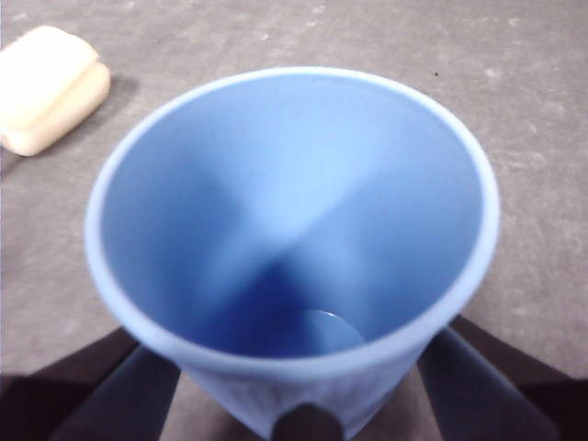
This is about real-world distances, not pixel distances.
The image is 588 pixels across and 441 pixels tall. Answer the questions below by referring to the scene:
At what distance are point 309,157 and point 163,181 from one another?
0.042 meters

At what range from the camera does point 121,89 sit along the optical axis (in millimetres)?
310

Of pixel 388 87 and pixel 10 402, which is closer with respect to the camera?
pixel 10 402

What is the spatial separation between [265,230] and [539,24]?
33.7 cm

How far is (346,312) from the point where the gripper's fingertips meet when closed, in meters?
0.034

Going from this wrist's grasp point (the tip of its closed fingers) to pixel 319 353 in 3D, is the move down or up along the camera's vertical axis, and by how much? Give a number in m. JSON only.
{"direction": "down", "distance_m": 0.025}

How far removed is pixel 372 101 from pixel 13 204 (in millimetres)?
226

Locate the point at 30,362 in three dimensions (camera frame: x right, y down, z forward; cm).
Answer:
(-11.4, 6.0, 17.5)

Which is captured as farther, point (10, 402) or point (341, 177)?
point (341, 177)

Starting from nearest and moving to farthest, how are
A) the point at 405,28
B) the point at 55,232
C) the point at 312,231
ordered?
1. the point at 312,231
2. the point at 55,232
3. the point at 405,28

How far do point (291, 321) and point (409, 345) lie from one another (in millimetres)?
110

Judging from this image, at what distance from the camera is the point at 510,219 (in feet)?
0.702

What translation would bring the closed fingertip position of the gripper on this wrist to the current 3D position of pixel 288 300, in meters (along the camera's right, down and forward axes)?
(-0.005, 0.006, 0.029)

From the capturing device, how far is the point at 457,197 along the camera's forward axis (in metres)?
0.089

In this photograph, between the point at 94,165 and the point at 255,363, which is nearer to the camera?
the point at 255,363

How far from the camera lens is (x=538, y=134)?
0.255m

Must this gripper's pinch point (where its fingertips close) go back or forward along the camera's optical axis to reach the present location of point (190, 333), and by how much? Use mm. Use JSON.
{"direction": "back", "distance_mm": 20}

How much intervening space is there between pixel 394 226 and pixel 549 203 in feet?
0.477

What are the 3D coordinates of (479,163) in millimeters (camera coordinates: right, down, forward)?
(35, -11, 81)

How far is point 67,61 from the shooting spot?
26.5 centimetres

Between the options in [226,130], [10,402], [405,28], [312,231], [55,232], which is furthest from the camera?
[405,28]

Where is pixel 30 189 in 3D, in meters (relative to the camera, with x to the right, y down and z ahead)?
(-0.159, -0.017, 0.244)

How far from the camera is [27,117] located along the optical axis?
24.5cm

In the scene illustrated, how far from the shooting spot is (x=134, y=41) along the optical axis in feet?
1.171

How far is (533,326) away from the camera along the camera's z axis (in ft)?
0.578

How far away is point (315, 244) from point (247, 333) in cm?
4.5

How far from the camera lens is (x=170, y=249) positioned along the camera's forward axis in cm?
10.7
